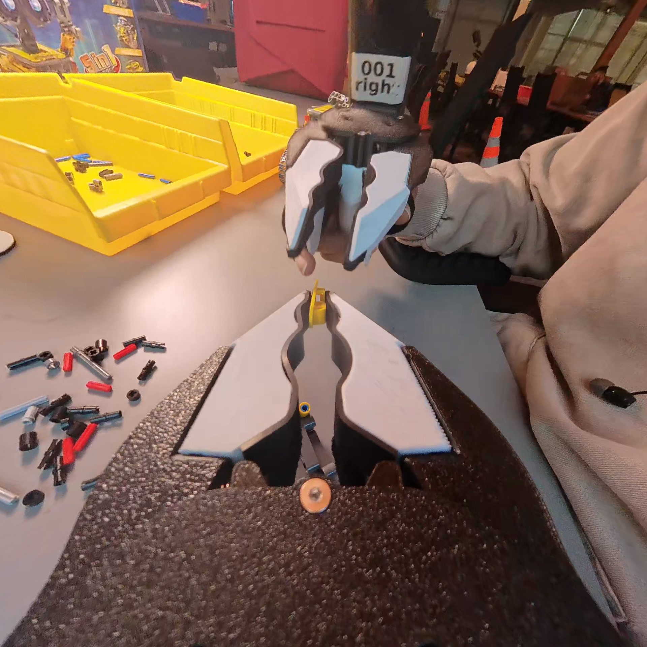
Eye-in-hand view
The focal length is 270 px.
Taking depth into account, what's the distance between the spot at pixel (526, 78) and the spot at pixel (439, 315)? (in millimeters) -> Around 6512 mm.
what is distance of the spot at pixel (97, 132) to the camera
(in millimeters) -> Around 419 mm.
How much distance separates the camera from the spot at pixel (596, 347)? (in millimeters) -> Around 190 mm.
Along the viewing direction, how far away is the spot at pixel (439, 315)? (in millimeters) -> Around 300 mm.
